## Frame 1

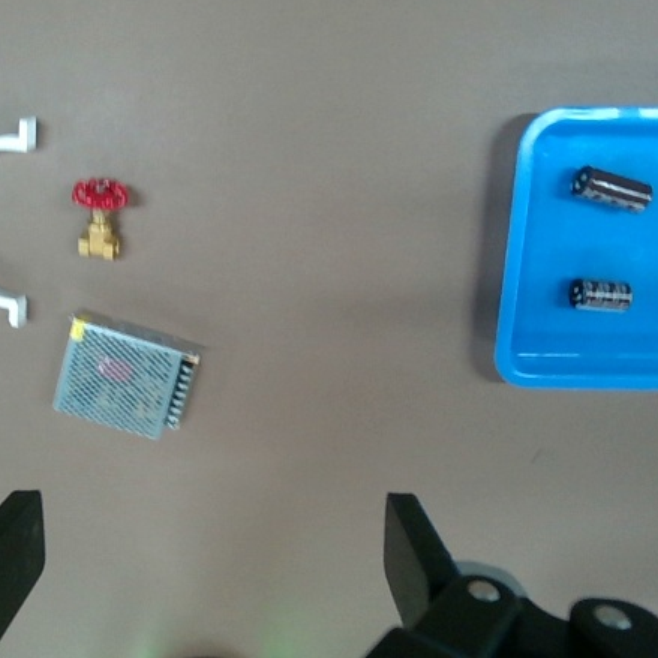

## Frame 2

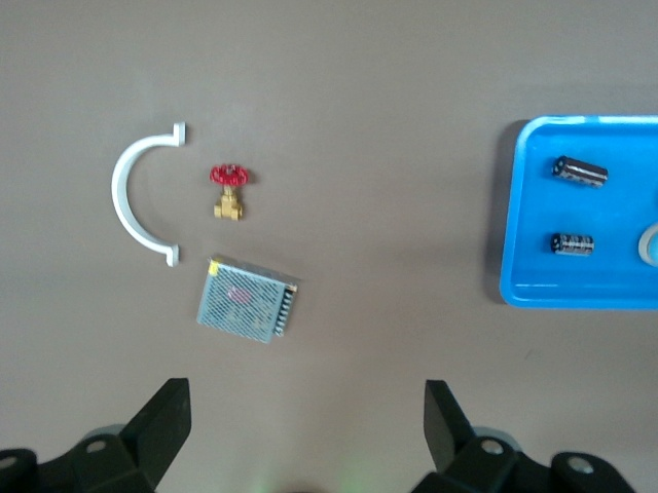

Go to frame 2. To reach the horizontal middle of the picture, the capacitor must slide left.
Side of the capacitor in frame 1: right.
